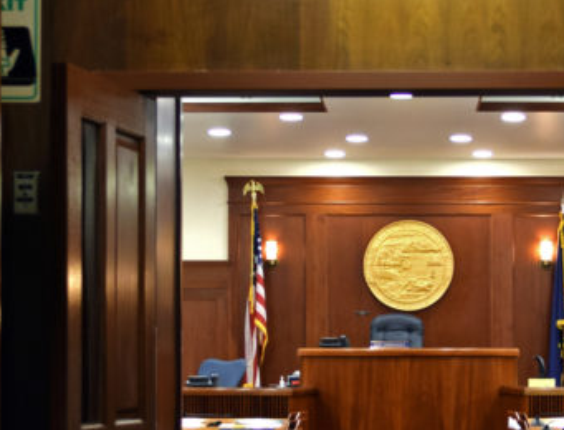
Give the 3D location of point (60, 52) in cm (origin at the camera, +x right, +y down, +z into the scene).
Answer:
(-59, -43, 385)

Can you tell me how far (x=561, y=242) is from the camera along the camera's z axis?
14.3 metres

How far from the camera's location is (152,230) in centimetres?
415

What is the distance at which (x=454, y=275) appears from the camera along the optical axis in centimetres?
1454

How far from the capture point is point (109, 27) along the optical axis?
12.7 feet

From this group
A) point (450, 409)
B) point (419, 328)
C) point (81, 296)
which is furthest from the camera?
point (419, 328)

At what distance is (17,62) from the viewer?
3.85 meters

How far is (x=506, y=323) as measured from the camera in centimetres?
1445

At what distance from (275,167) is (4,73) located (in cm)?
1091

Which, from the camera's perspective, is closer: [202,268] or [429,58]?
[429,58]

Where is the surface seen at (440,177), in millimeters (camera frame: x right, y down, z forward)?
(1638, -385, 14595)

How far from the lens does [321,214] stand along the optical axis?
48.3ft

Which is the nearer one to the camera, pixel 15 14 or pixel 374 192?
pixel 15 14

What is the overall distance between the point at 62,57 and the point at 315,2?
0.69 m

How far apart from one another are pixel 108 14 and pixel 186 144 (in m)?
9.67

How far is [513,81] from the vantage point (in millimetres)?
3679

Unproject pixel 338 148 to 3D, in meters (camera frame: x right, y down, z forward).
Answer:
(0.55, -0.65, 13.91)

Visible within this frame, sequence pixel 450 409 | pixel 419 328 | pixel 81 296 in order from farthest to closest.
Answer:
pixel 419 328 > pixel 450 409 > pixel 81 296

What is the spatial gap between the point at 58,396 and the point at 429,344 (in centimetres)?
1120

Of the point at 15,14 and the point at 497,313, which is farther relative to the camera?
the point at 497,313

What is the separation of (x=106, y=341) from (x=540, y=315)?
36.8ft

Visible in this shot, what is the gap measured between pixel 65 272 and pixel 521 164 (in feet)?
37.4

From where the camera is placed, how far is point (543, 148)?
13876 millimetres
